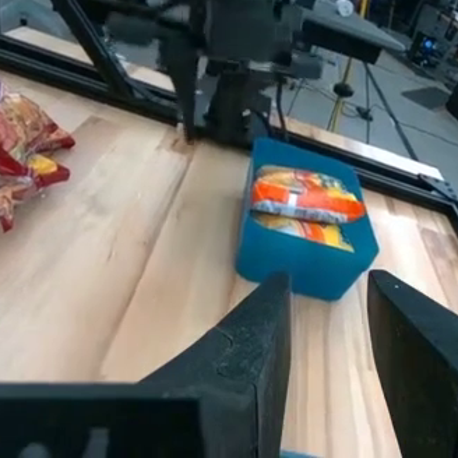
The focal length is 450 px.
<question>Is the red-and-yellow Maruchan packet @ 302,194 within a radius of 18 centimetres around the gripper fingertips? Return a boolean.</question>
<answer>false</answer>
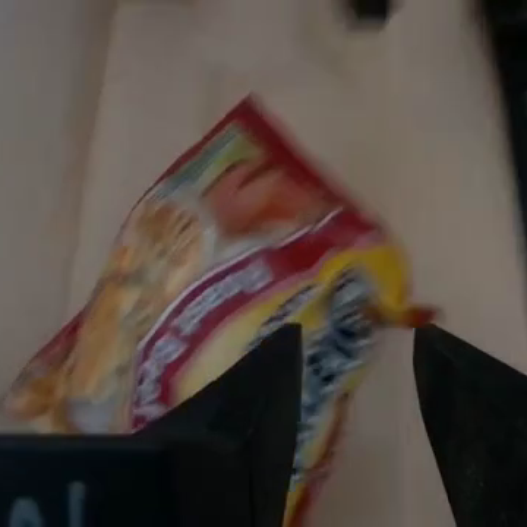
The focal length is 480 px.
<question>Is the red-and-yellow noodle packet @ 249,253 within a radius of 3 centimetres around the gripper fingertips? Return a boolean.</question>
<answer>false</answer>
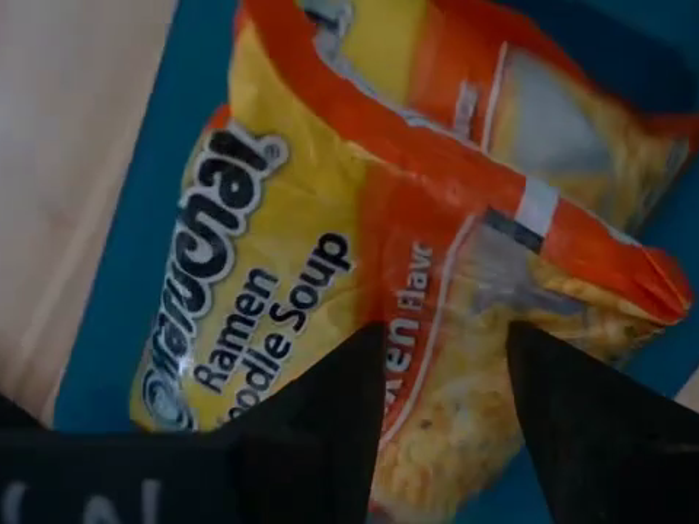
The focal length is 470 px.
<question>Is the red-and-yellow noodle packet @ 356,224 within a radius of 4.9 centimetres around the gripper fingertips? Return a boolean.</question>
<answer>true</answer>
